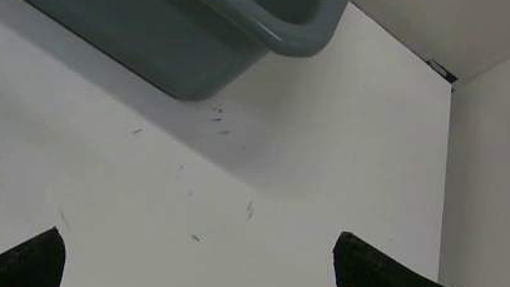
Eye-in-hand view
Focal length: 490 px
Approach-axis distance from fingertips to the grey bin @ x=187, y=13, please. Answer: approx. 21.7cm
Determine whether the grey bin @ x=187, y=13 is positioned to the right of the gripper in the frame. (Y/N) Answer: N
